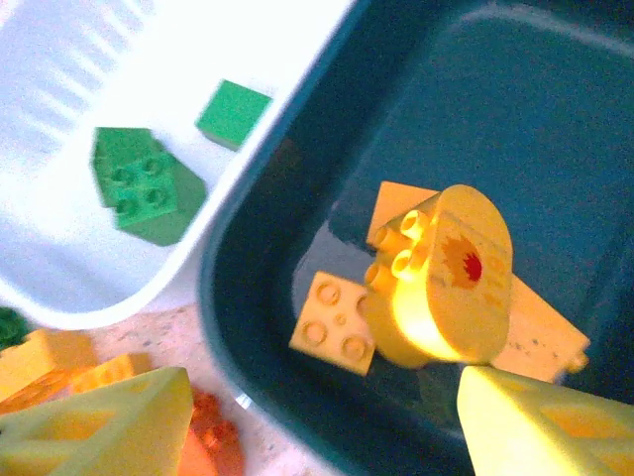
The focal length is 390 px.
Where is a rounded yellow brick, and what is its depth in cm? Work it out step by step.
Position in the image: (451, 278)
Edge pixels: (436, 194), (436, 361)
Apparent size = 361 - 194 = 167 px
True size: about 5.6 cm
Depth = focal length * true size / apparent size = 390 * 5.6 / 167 = 13.1 cm
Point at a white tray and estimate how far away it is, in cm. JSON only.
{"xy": [59, 288], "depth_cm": 17.1}
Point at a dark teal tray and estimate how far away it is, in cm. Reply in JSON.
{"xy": [238, 327], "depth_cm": 14.6}
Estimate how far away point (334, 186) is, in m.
0.20
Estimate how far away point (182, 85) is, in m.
0.24
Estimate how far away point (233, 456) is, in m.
0.17
